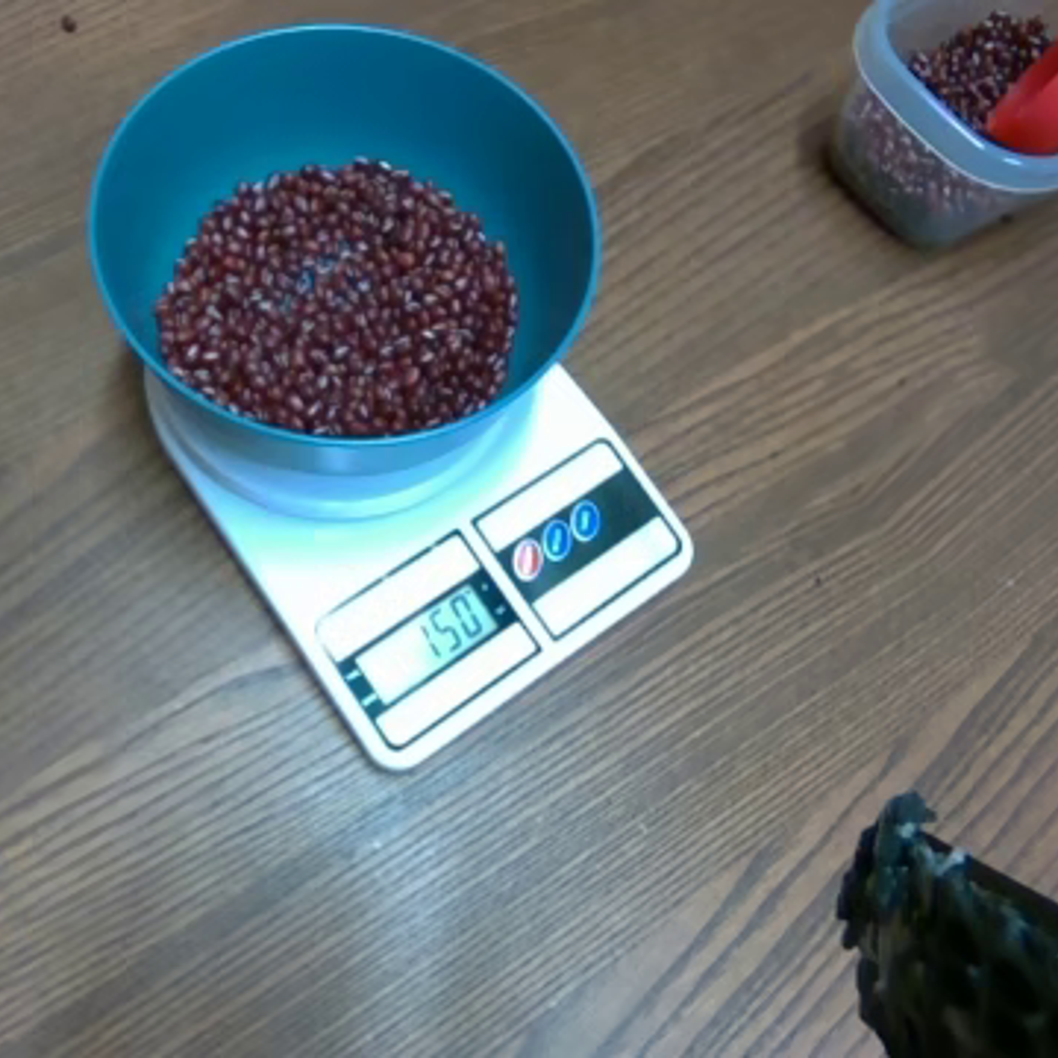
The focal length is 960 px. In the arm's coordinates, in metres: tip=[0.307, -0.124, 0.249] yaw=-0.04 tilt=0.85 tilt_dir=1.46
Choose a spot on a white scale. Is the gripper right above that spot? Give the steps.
White scale: pixel (451, 571)
Going straight down, the gripper lands at: (339, 912)
Gap right in the picture ≈ 0.035 m
Gap up in the picture ≈ 0.119 m
Picture right, in the arm's axes = (cos(yaw), sin(yaw)) = (cos(-0.04), sin(-0.04)) = (0.999, -0.040)
Picture up, in the arm's axes = (-sin(yaw), cos(yaw)) = (0.040, 0.999)
Move = gap right × picture right + gap up × picture up = 0.035 × (0.999, -0.040) + 0.119 × (0.040, 0.999) = (0.040, 0.117) m
New position = tip + move = (0.307, -0.124) + (0.040, 0.117) = (0.347, -0.007) m
Length of the move = √(0.040² + 0.117²) = 0.124 m
Lined up (within 0.02 m)? 0.124 ≥ 0.02, so no
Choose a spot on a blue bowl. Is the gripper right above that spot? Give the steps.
Blue bowl: pixel (307, 92)
Going straight down, the gripper lands at: (339, 912)
Gap right in the picture ≈ -0.027 m
Gap up in the picture ≈ 0.282 m
Picture right, in the arm's axes = (cos(yaw), sin(yaw)) = (cos(-0.04), sin(-0.04)) = (0.999, -0.040)
Picture up, in the arm's axes = (-sin(yaw), cos(yaw)) = (0.040, 0.999)
Move = gap right × picture right + gap up × picture up = -0.027 × (0.999, -0.040) + 0.282 × (0.040, 0.999) = (-0.016, 0.283) m
New position = tip + move = (0.307, -0.124) + (-0.016, 0.283) = (0.291, 0.159) m
Length of the move = √((-0.016)² + 0.283²) = 0.283 m
Lined up (within 0.02 m)? 0.283 ≥ 0.02, so no
